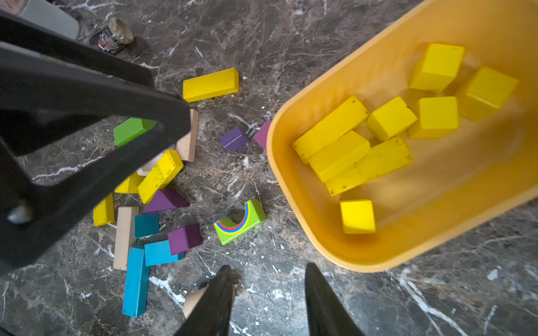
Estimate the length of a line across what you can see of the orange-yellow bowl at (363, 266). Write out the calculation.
True size ≈ 16.8 cm
Opposite edges: (379, 33), (475, 226)
Apparent size = √((475 − 379)² + (226 − 33)²) = 216 px
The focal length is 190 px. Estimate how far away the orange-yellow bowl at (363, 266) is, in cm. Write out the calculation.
Depth = focal length × true size ÷ apparent size = 190 × 16.8 ÷ 216 = 14.8 cm
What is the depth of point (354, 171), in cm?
20.9
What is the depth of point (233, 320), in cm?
24.5
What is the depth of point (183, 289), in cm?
27.2
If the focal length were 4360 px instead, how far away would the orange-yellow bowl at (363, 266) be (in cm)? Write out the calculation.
Depth = focal length × true size ÷ apparent size = 4360 × 16.8 ÷ 216 = 339.1 cm
